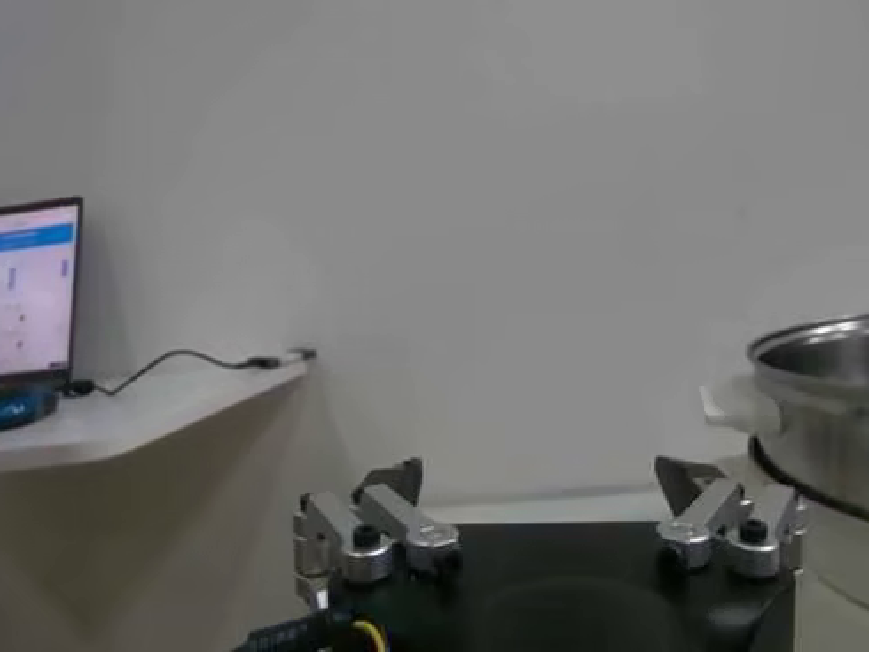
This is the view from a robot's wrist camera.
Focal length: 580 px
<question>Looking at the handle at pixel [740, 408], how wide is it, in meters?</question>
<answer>0.042 m.</answer>
